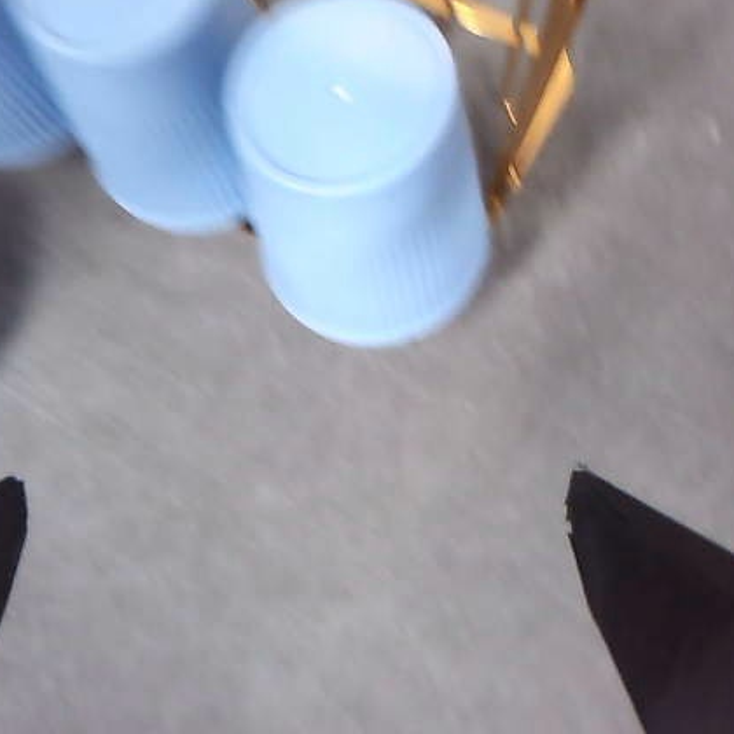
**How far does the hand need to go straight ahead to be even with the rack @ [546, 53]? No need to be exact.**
10 centimeters

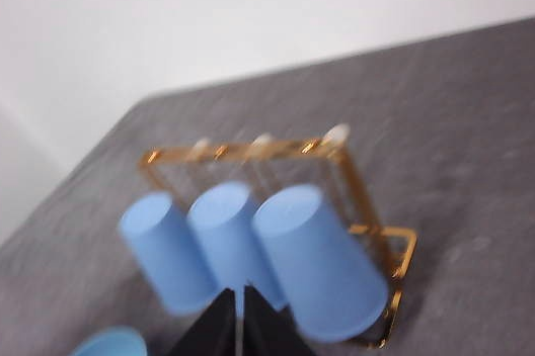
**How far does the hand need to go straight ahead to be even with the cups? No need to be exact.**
19 centimeters

